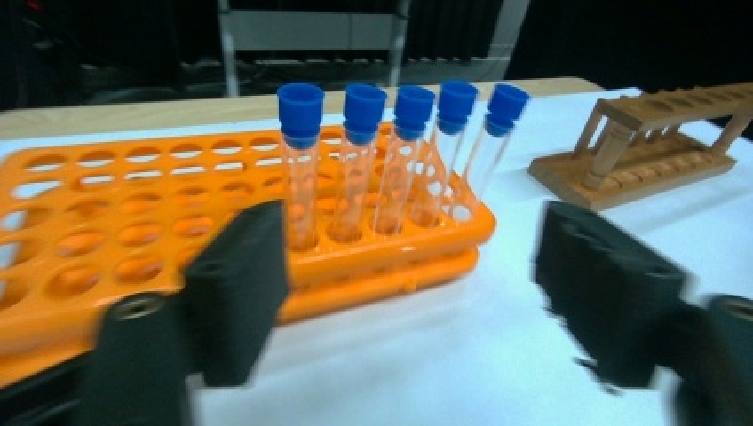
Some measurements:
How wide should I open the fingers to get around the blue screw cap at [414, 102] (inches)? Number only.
0.6
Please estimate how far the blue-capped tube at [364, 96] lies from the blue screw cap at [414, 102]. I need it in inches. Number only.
0.9
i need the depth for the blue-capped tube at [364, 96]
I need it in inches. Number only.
5.6
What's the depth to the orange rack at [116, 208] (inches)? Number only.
7.3
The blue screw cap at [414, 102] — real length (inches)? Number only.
0.9
